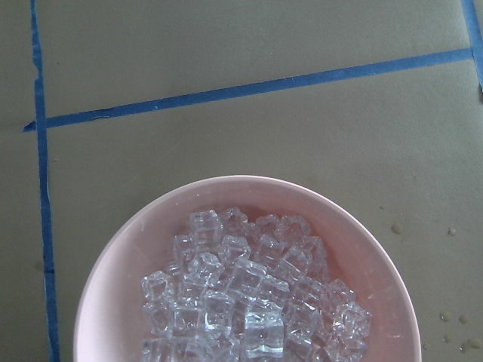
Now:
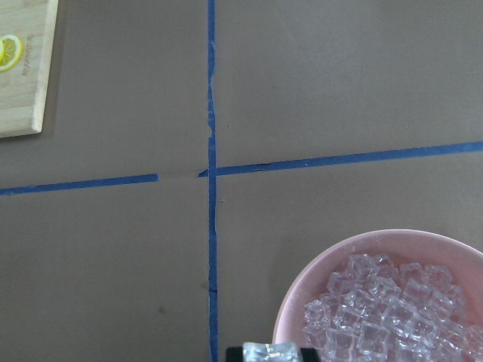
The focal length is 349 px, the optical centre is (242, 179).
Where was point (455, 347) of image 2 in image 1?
[313, 308]
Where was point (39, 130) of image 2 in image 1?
out of view
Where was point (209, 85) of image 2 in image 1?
[32, 11]
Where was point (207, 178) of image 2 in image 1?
[35, 132]
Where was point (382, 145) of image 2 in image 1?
[243, 78]
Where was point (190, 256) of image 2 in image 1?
[19, 232]
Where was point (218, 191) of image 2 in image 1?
[50, 147]
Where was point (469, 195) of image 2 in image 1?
[339, 131]
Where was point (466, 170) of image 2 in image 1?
[336, 101]
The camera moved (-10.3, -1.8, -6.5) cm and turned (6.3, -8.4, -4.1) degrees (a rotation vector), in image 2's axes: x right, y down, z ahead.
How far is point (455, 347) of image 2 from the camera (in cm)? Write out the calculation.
Match in image 1: (313, 308)
Lens distortion: small
With the camera's turn undone = (313, 308) rotated by (-6.3, 8.4, 4.1) degrees = (362, 367)
Shift in x = 362 - 455 = -93 px
Pixels from centre = 362 - 242 = 120 px
Depth = (focal length × move right - pixels from centre × move ahead) / shift = (349 × (-10.3) - 120 × (-6.5)) / (-93) = (-3594.7 - (-780)) / (-93) = -2814.7 / (-93) = 30.3 cm
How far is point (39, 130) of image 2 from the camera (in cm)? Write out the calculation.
Match in image 1: out of view, so can't triangulate
Depth ≈ 50.0 cm
